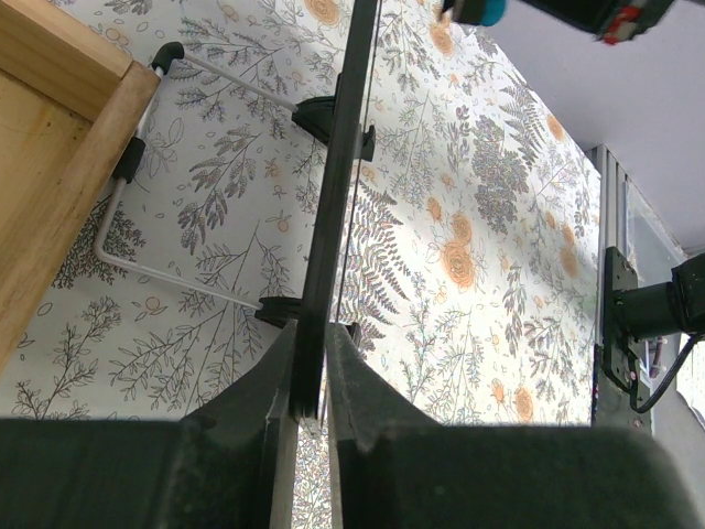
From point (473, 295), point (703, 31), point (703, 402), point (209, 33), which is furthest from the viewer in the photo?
point (703, 402)

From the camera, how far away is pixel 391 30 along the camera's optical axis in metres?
0.489

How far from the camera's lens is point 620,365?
1.889ft

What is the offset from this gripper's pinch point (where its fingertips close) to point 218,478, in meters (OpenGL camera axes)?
(0.002, 0.003, 0.109)

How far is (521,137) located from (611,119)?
254 mm

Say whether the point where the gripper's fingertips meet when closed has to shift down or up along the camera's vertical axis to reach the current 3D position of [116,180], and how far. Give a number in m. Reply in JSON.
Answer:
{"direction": "up", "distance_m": 0.068}

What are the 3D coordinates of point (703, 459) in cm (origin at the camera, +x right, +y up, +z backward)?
(47.4, -26.4, -66.7)

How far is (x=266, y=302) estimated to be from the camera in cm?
28.3

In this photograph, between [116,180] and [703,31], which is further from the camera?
[703,31]

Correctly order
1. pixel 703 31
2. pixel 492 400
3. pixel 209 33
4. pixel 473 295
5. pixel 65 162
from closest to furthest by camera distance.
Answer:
pixel 65 162 < pixel 209 33 < pixel 492 400 < pixel 473 295 < pixel 703 31

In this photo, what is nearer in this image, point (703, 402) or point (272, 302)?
point (272, 302)

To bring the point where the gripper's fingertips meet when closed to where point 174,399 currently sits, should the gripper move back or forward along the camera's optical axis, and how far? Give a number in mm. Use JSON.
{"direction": "forward", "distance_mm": 95}

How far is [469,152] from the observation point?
0.515m

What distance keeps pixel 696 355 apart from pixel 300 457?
75.0cm

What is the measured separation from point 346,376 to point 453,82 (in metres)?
0.511

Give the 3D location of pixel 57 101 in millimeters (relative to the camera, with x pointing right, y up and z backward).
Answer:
(-156, 86, -239)

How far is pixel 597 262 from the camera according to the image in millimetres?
644

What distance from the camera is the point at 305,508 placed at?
0.274 m

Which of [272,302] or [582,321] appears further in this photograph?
[582,321]

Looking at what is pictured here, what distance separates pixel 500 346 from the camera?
446 millimetres

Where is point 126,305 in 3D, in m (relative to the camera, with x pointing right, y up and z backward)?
(-0.119, -0.022, -0.241)

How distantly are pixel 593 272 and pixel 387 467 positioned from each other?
0.664m

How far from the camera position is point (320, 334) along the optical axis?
0.404 feet

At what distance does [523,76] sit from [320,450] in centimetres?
66.3

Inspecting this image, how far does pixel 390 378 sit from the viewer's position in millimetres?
347

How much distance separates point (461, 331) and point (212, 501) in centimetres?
39.4

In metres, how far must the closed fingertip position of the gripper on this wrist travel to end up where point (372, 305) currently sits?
0.211
